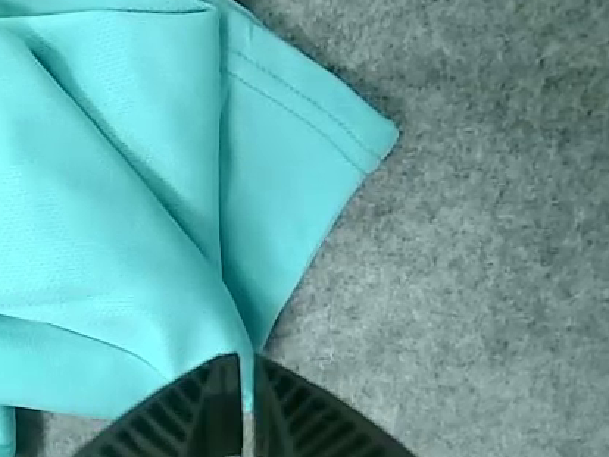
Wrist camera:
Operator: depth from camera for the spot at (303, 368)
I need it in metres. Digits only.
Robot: 0.204
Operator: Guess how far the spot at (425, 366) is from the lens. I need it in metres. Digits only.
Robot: 0.202
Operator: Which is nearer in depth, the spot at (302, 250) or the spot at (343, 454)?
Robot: spot at (343, 454)
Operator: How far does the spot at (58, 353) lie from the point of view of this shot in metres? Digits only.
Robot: 0.169
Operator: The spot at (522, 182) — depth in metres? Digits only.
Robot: 0.192
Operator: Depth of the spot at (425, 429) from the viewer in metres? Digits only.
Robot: 0.205
